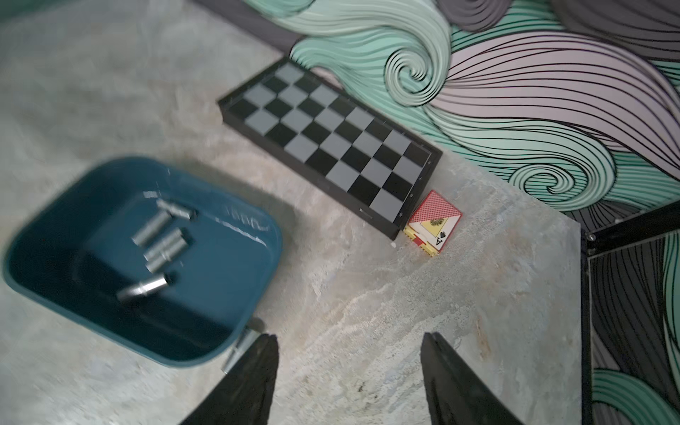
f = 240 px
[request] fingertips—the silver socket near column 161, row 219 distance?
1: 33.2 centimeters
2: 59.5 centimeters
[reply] 1
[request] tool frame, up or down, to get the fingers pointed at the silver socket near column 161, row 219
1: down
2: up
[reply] 1
